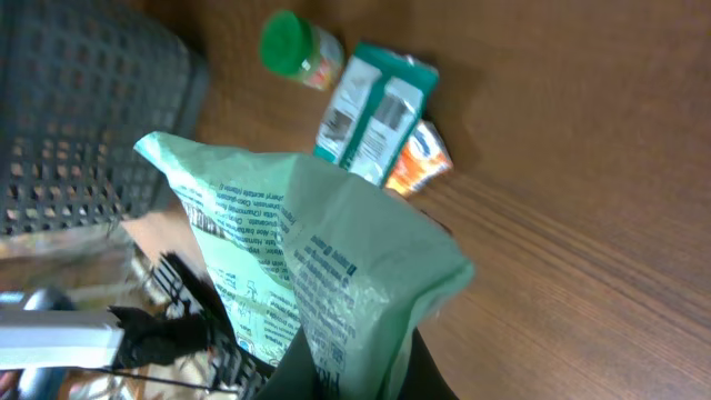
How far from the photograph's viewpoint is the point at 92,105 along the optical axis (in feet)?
1.696

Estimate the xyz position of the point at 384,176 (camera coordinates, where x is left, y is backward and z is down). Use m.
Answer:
(-0.034, -0.381, -0.024)

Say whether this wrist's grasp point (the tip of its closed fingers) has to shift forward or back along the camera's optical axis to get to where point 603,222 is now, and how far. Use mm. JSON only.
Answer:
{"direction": "forward", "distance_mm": 195}

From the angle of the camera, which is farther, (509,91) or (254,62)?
(254,62)

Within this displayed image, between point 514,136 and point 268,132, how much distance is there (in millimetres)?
349

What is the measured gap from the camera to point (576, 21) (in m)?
0.305

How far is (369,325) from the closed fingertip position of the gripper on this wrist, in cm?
3.3

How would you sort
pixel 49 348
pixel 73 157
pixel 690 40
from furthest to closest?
pixel 73 157
pixel 49 348
pixel 690 40

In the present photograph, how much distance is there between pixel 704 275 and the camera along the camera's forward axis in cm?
25.4

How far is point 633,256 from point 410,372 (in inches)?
11.82

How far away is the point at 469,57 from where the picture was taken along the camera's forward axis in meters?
0.360

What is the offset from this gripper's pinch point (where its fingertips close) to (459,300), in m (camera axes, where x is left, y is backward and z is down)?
(-0.107, -0.265, 0.067)

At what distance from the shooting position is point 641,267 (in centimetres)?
27.5

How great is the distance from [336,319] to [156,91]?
626mm

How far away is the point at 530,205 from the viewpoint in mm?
323

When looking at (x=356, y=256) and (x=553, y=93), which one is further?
(x=553, y=93)

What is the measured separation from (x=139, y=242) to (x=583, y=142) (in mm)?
838

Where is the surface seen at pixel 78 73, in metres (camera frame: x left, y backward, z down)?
(0.371, -0.483, -0.169)

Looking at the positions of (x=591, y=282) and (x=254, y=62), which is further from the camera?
(x=254, y=62)

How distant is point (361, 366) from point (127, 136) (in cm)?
64.9

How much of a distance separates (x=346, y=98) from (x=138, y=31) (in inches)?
13.84

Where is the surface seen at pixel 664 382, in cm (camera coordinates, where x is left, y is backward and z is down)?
(-23.2, -26.5, 13.6)

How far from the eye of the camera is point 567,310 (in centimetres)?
30.4

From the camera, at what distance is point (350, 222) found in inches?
3.02

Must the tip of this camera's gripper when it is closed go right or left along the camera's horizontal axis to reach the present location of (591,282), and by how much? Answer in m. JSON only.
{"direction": "right", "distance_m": 0.197}

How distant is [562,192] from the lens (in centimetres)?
30.8

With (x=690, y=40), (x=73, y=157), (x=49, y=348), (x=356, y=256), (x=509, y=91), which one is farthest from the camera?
(x=73, y=157)
